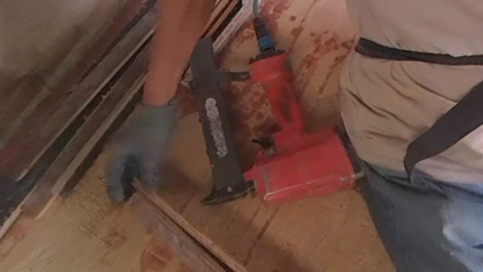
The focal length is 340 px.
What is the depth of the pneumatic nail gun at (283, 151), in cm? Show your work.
Edges: (263, 21), (263, 200)
Physical size ≈ 29.2 cm
Apparent size = 200 - 21 = 179 px
Depth = focal length · physical size / apparent size = 340 · 29.2 / 179 = 55.5 cm
